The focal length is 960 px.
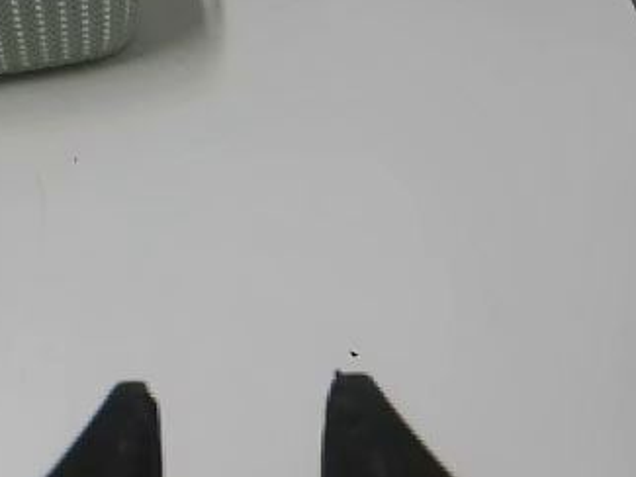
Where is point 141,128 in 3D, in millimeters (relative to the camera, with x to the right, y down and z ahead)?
(-86, -54, 465)

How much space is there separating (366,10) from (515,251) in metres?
0.173

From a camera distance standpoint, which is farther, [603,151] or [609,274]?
[603,151]

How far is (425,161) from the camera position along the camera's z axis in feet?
1.519

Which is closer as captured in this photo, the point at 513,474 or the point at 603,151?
the point at 513,474

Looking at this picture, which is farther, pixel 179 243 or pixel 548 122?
pixel 548 122

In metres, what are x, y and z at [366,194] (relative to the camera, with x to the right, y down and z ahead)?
(0.023, -0.020, 0.447)

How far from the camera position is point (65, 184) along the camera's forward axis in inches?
17.30

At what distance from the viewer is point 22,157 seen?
448mm

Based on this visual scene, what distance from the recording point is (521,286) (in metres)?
0.422

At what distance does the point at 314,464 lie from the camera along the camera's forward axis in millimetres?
363

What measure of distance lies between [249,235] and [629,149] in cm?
19.1

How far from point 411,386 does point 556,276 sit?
0.088 m

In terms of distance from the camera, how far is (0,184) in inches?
17.20

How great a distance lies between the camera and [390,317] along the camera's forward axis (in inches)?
16.00

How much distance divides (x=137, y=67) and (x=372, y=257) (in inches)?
6.50

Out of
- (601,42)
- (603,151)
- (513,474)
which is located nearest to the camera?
(513,474)

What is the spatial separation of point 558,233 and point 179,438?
0.195 m

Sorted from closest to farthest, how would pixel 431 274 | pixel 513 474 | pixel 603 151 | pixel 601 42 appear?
pixel 513 474 → pixel 431 274 → pixel 603 151 → pixel 601 42

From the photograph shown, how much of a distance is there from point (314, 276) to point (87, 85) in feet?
0.531

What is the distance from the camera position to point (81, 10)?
0.455m

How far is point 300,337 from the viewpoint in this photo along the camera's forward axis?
0.397m

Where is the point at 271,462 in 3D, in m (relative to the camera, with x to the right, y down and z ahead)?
(-0.018, 0.085, 0.362)
